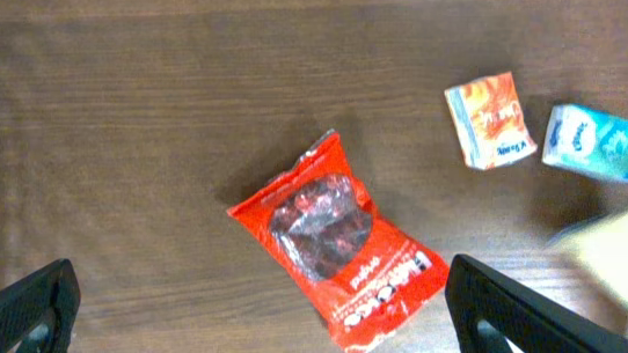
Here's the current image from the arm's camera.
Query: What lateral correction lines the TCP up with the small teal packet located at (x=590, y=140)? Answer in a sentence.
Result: The left-right offset of the small teal packet located at (x=590, y=140) with respect to the end effector is 28.6cm to the right.
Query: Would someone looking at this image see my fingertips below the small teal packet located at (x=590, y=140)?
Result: Yes.
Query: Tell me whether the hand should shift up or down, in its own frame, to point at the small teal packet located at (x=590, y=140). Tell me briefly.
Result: You'd move down.
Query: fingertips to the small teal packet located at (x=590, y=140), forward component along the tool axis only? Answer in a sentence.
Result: Moving straight along its axis, the tool tip reaches the level of the small teal packet located at (x=590, y=140) after 22.6cm.
